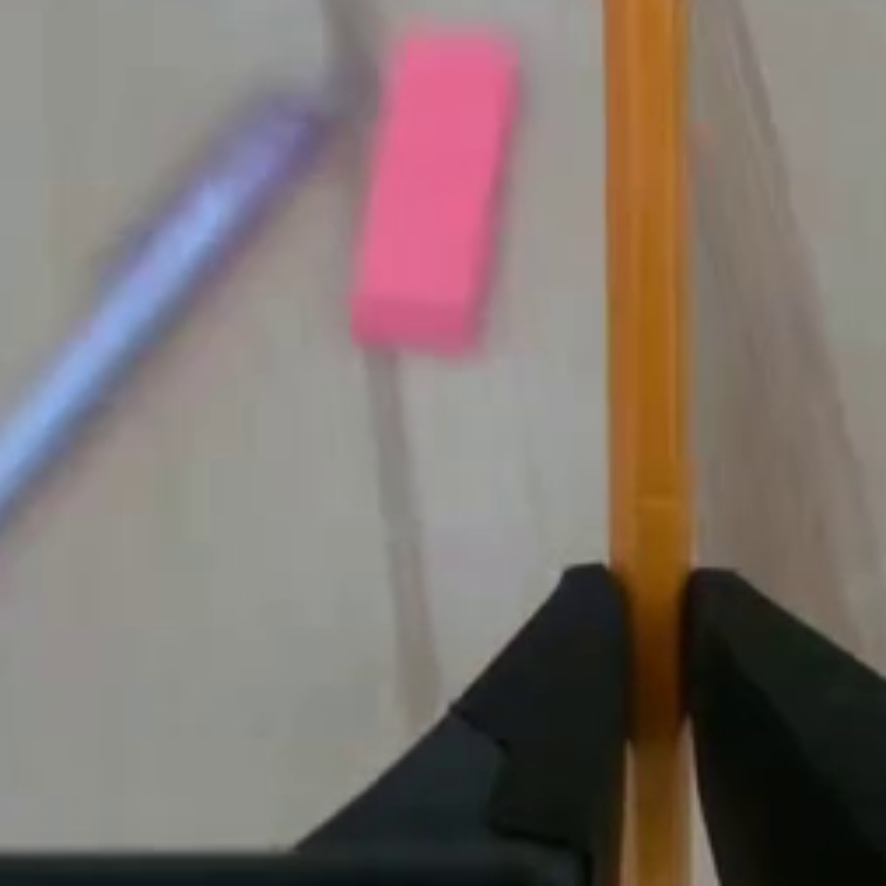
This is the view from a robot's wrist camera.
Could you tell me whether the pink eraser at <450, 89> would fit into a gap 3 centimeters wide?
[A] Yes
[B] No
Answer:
A
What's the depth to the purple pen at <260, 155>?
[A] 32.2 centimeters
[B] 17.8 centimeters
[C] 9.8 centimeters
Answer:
B
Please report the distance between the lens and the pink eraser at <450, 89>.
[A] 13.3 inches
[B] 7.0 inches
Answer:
B
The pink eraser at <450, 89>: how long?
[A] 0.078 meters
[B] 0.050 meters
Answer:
B
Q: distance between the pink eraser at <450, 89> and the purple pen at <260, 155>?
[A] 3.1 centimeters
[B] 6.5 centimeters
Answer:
A
